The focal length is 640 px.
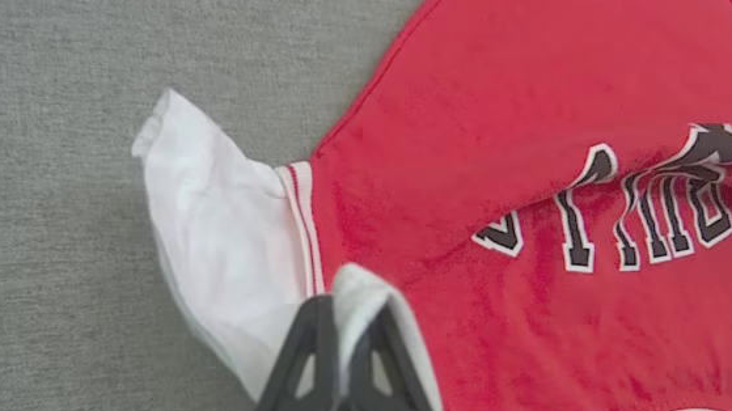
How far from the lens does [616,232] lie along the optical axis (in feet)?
0.877

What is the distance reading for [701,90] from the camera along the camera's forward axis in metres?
0.327

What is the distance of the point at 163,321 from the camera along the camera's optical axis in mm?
187

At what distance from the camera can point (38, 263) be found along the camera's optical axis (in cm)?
17.8

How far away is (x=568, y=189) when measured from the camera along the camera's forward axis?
0.825ft

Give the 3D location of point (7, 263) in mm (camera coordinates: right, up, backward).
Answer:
(-102, -16, -174)

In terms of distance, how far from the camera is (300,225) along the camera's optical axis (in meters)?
0.202

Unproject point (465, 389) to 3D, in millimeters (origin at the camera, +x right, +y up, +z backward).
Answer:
(34, -63, -217)

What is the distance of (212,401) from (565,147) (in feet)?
0.523

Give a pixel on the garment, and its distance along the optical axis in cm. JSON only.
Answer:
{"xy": [596, 85], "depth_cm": 29.8}

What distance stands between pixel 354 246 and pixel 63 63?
11.1cm

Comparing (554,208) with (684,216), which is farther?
(684,216)

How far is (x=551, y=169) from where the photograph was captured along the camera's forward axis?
0.803 ft

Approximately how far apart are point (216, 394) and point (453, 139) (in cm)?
12.9

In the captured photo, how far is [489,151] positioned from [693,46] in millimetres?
163

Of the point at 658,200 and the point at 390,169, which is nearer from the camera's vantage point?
the point at 390,169

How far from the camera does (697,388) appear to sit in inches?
10.33

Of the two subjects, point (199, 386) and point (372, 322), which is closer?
point (372, 322)
